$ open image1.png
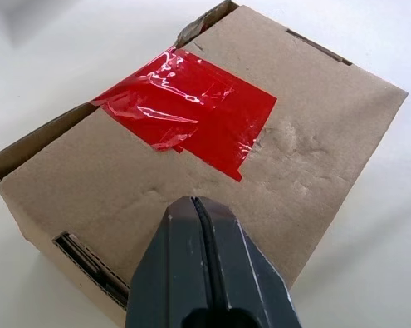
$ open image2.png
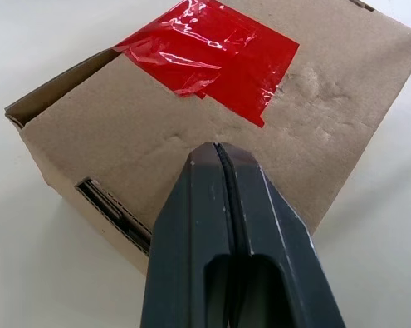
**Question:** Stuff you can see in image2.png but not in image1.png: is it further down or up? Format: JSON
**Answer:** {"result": "down"}

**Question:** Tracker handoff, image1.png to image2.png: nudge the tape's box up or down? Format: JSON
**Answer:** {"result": "up"}

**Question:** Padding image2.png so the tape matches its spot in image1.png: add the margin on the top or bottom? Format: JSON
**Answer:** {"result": "top"}

